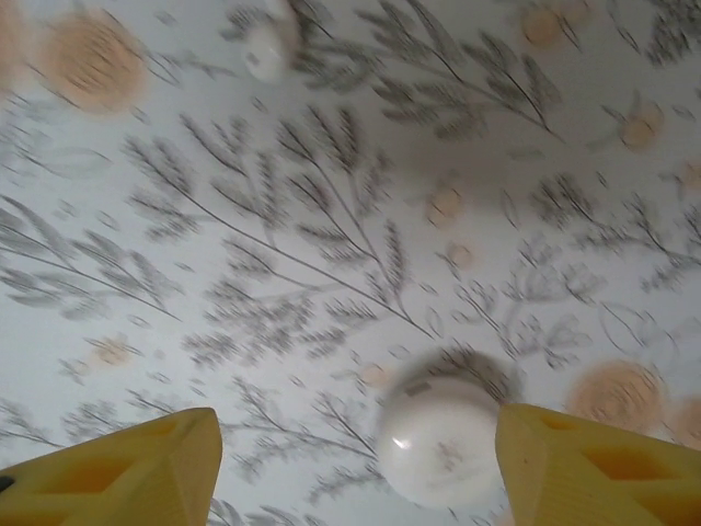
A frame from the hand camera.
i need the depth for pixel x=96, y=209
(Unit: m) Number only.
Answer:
0.142
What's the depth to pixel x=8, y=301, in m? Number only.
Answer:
0.150
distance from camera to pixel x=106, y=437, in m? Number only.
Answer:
0.076
